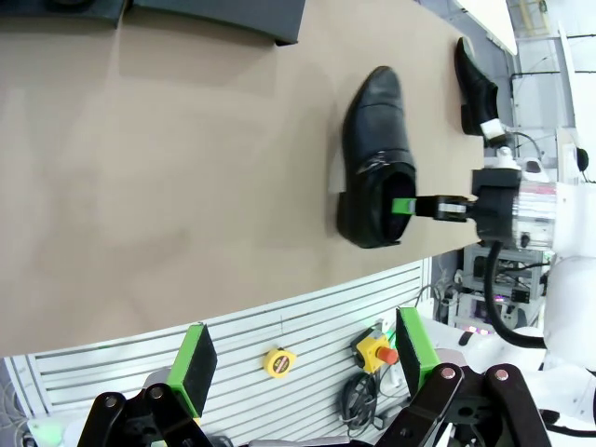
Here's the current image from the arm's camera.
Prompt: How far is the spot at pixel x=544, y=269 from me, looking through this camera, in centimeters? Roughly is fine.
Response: 190 cm

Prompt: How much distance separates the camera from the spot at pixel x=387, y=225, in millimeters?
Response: 469 mm

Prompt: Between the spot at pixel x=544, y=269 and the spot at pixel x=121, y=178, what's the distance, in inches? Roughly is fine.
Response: 97 in

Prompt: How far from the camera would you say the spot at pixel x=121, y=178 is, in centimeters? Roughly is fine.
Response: 34 cm

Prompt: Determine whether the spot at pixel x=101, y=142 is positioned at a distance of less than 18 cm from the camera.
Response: no

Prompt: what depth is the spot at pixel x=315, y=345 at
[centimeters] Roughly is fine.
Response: 72 cm

